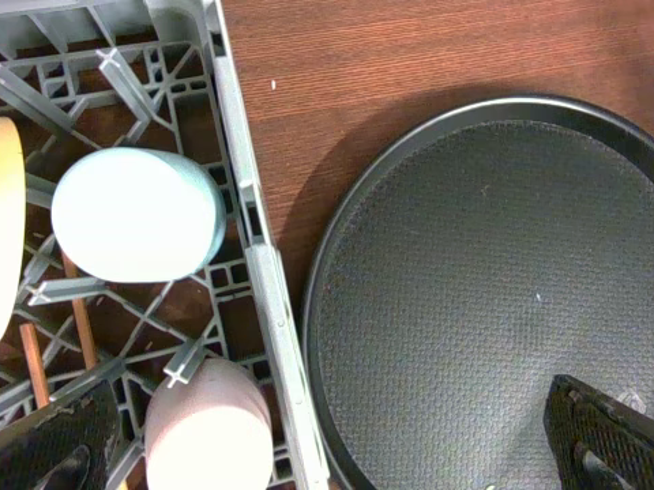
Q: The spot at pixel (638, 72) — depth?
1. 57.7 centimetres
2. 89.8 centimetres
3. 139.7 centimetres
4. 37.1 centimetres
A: 4
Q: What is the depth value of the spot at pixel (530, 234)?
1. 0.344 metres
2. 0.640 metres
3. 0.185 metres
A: 1
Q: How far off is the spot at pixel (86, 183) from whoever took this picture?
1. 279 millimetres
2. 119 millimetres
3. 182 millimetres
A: 3
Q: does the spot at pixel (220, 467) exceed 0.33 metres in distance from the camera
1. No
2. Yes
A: 1
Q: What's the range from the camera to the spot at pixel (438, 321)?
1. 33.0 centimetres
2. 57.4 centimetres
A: 1
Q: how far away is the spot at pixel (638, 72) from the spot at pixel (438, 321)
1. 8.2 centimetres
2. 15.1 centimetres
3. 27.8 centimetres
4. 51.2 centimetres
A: 3
